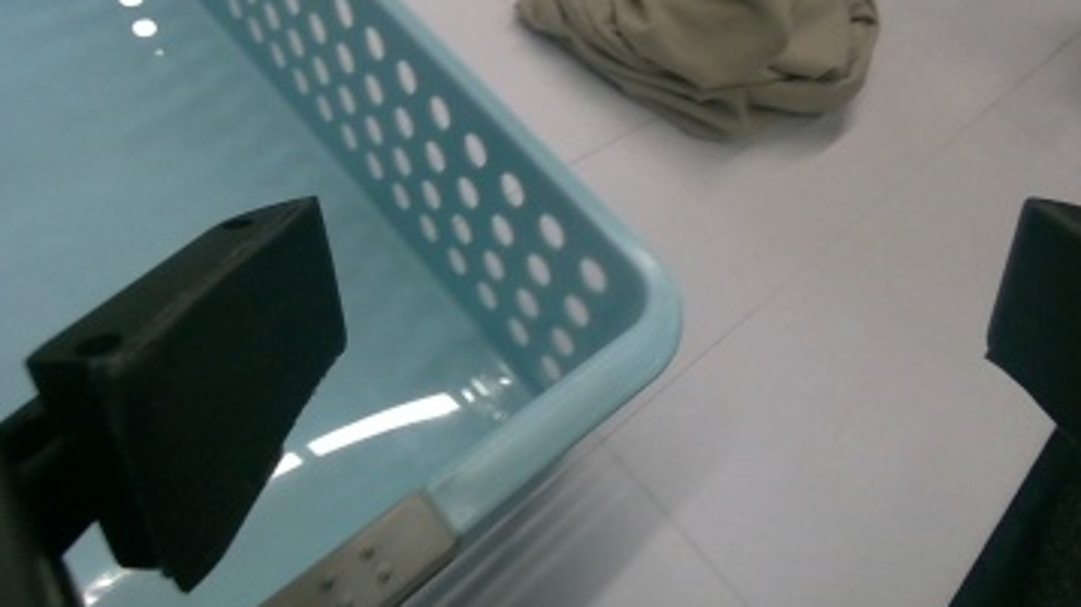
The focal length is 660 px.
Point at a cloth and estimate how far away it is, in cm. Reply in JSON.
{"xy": [711, 10], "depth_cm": 25.7}
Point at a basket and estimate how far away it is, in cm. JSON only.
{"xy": [590, 273], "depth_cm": 15.2}
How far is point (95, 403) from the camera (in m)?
0.052
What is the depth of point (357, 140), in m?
0.210
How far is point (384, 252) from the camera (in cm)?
21.8
